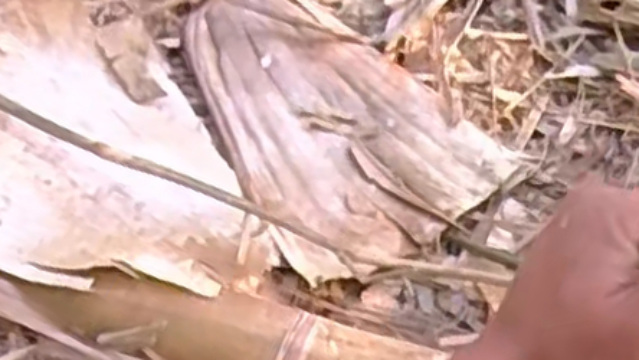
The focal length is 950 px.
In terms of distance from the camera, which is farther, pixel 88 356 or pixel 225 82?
pixel 225 82

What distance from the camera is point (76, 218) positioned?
801 millimetres

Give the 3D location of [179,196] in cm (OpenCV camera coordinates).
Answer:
(-12.2, 1.5, 84.0)

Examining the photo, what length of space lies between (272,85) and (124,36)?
5.85 inches

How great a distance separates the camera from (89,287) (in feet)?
2.427

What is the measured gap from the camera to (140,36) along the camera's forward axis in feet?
3.088

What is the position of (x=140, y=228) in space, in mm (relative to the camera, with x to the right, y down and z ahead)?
(-152, 41, 817)

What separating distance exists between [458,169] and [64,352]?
1.253 feet

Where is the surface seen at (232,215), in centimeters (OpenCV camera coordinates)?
(-7.6, 3.1, 83.8)

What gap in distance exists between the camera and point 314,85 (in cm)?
95.7

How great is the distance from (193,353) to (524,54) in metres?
0.474

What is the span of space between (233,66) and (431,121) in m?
0.204

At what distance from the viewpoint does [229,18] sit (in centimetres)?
99.3

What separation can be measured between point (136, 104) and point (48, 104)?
0.078 metres

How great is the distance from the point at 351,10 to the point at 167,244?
0.373 m

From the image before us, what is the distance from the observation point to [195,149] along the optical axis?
2.926 ft

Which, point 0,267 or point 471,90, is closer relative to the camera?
point 0,267

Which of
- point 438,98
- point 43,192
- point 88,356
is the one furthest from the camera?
point 438,98

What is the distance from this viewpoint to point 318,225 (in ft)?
2.783

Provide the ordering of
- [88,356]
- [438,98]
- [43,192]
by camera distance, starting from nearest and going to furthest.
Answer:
[88,356], [43,192], [438,98]

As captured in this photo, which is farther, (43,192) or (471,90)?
(471,90)

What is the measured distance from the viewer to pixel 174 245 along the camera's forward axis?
794mm

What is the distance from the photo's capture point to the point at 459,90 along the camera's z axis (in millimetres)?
946
